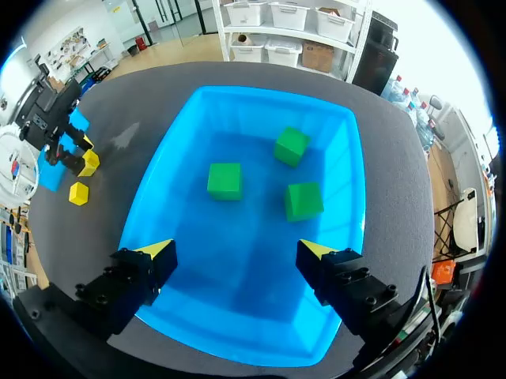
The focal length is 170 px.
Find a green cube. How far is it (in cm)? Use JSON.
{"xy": [225, 178], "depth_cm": 15.4}
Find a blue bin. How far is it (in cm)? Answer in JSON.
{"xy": [236, 302], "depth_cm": 13.7}
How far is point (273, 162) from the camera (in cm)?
19.0
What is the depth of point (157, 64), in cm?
178.4
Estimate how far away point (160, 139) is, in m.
0.231
